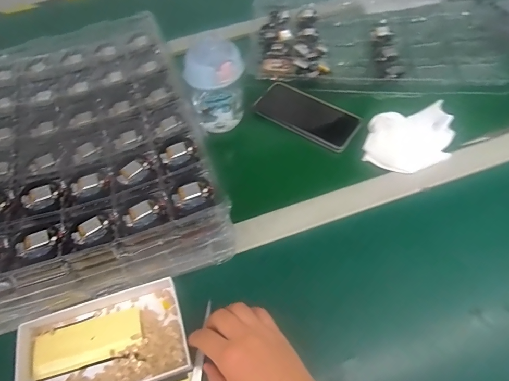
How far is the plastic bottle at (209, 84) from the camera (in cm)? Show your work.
Edge pixels: (214, 35), (212, 133)
Physical size ≈ 14.4 cm
Size in pixels = √((214 − 212)² + (133 − 35)²) = 98 px
Focal length ≈ 340 px
Distance from the camera = focal length × physical size ÷ size in pixels = 340 × 14.4 ÷ 98 = 50.0 cm
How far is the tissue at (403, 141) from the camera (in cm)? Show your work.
Edge pixels: (363, 154), (455, 133)
Physical size ≈ 14.0 cm
Size in pixels = √((455 − 363)² + (154 − 133)²) = 94 px
Distance from the camera = focal length × physical size ÷ size in pixels = 340 × 14.0 ÷ 94 = 50.6 cm
